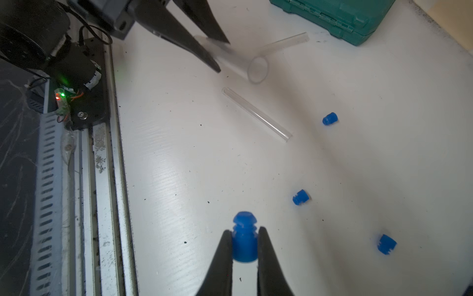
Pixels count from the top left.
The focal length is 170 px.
Input: If a point cloud filter discards everything nearer than a cutoff distance, which of the tube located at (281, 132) or the blue stopper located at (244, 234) could survive while the other is cut?
Output: The tube.
Input: In a depth map where nearer surfaces are rendered brighter, which of the tube or the blue stopper would appear darker?
Output: The tube.
Input: Rotating the picture 90 degrees counterclockwise, which would sit farther right, the blue stopper or the tube?
Output: The blue stopper.
